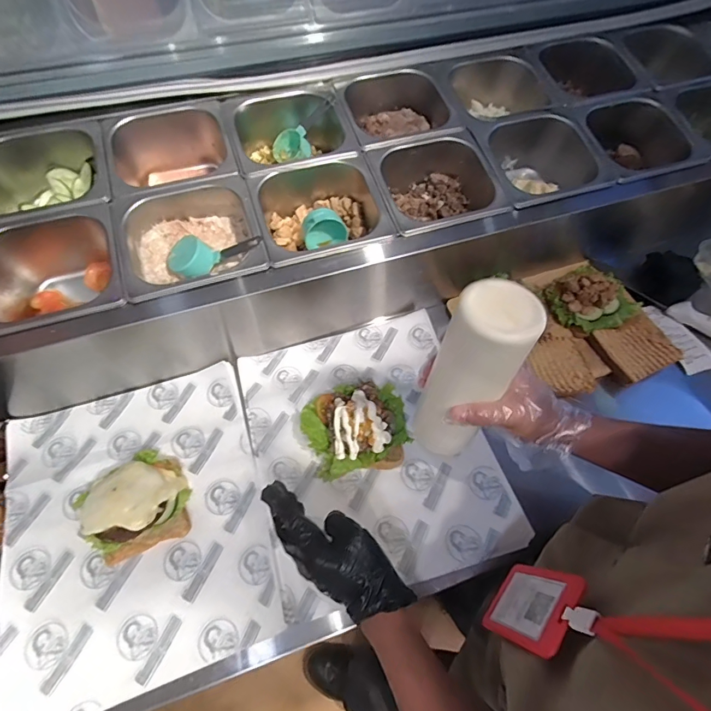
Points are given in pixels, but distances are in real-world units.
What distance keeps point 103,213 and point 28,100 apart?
0.758ft

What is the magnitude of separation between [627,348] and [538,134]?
1.219ft

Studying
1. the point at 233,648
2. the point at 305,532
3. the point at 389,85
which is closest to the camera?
the point at 305,532

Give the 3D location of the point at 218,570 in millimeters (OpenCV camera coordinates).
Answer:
(-160, 251, 485)

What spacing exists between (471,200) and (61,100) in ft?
2.054

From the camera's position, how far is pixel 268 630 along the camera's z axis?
442mm

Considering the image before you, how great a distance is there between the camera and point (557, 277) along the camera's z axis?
2.289ft

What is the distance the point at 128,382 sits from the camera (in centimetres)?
60.5

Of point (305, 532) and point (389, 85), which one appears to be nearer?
point (305, 532)

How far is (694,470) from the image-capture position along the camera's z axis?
365 millimetres

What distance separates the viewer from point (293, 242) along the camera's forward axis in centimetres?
61.6

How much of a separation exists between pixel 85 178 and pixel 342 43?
46.4cm

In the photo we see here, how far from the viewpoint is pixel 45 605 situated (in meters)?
0.465

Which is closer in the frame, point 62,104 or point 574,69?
point 62,104

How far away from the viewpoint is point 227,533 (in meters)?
0.506

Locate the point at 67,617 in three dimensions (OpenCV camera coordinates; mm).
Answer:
(-319, 291, 461)

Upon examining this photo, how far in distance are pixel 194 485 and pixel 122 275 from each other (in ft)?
0.914

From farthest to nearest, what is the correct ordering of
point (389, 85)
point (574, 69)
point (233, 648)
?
point (574, 69) > point (389, 85) > point (233, 648)

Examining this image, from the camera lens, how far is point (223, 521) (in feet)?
1.679

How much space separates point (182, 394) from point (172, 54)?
1.681 ft

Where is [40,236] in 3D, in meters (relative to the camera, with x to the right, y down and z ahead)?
(-0.421, -0.158, 0.554)

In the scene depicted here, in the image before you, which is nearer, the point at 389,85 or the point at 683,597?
the point at 683,597

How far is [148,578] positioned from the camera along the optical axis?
47.7 cm
